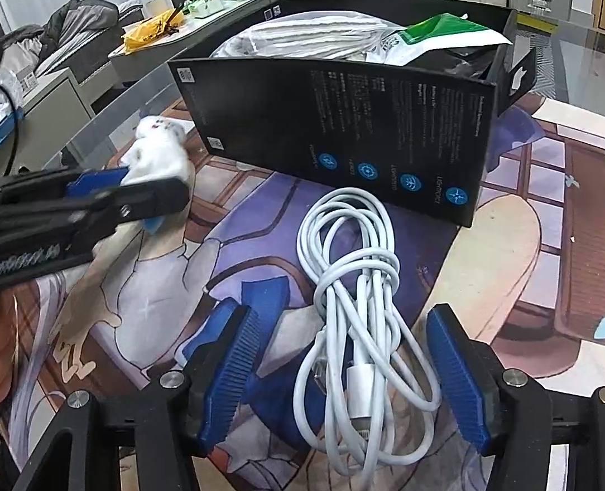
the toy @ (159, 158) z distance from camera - 16.9cm.
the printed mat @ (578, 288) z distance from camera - 11.2cm.
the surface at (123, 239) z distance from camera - 19.8cm.
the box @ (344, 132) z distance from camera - 14.4cm.
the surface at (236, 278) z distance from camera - 16.0cm.
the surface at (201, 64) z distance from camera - 15.7cm.
